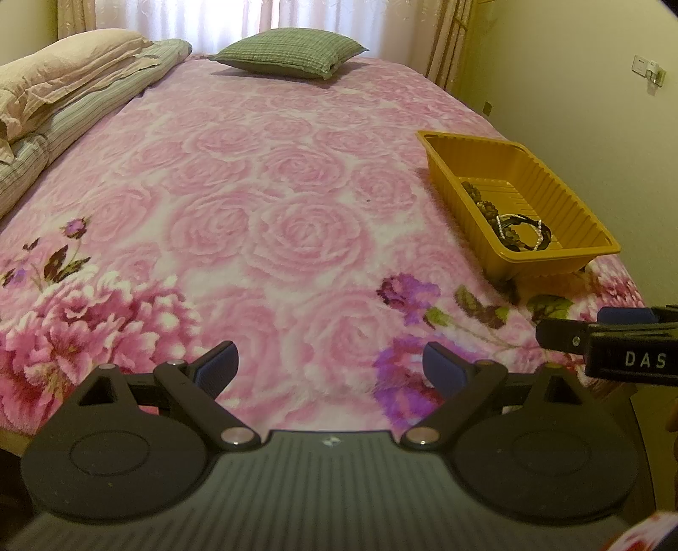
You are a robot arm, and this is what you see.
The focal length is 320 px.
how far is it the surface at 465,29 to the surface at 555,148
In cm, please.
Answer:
100.7
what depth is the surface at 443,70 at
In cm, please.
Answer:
172.2
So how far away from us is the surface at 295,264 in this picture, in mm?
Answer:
292
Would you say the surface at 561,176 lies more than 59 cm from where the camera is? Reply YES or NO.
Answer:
YES
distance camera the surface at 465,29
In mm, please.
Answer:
1485
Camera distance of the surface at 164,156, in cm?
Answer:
42.6
